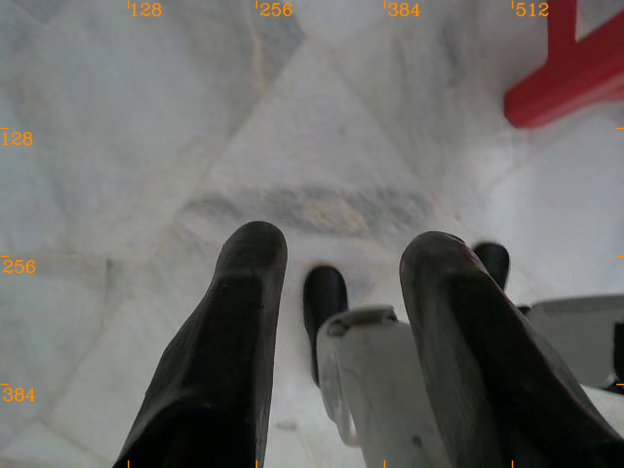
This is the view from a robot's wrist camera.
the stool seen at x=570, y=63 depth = 52.3 cm
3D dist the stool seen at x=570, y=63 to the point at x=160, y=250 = 65.2 cm
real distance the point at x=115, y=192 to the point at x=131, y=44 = 23.8 cm
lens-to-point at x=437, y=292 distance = 7.9 cm
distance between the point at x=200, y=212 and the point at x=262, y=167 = 12.4 cm
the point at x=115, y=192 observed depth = 63.8 cm
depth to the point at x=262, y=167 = 63.6 cm
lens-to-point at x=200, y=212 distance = 63.9 cm
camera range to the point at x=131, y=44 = 63.0 cm
